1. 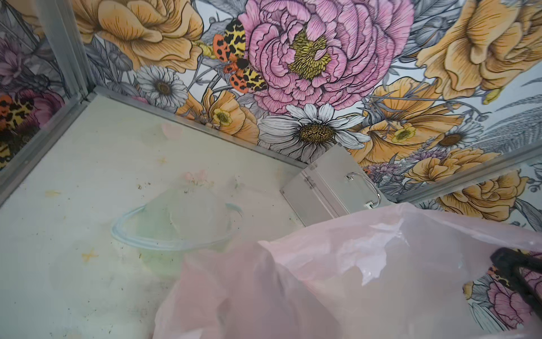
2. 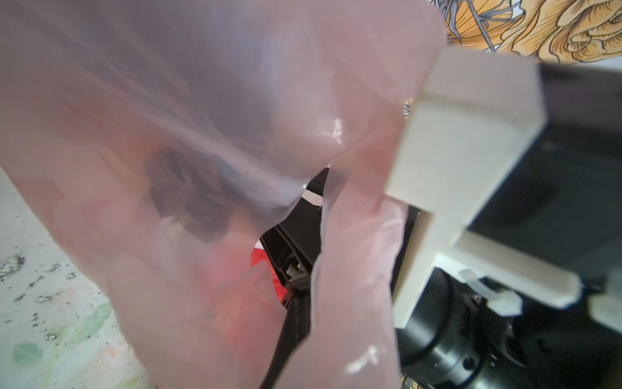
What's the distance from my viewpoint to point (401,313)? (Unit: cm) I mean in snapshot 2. 9.7 cm
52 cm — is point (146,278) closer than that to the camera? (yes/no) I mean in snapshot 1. Yes
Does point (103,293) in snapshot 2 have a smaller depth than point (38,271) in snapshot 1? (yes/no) Yes
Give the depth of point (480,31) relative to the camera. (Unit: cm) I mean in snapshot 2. 42.6 cm
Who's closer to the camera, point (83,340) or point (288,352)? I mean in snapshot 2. Point (288,352)
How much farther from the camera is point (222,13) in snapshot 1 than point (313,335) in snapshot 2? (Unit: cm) 29.7 cm
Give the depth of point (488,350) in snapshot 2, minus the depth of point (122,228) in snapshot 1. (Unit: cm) -27.4 cm
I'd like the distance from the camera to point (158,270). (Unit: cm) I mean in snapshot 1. 37.2 cm
